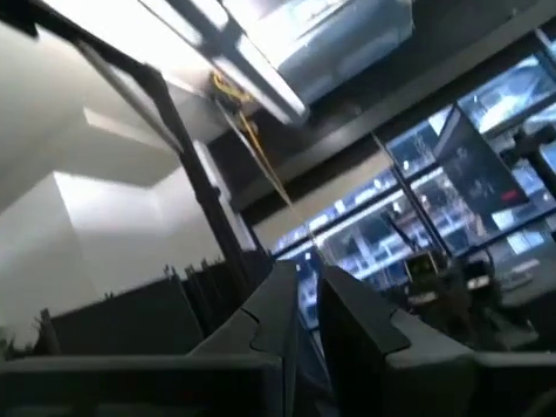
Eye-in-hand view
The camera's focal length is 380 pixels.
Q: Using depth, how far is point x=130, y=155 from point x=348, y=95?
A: 6.6 ft.
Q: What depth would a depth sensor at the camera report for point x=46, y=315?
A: 6.8 ft.
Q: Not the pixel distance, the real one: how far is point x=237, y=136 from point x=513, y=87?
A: 8.4 ft.
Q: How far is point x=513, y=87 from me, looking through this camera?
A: 11.1 ft.
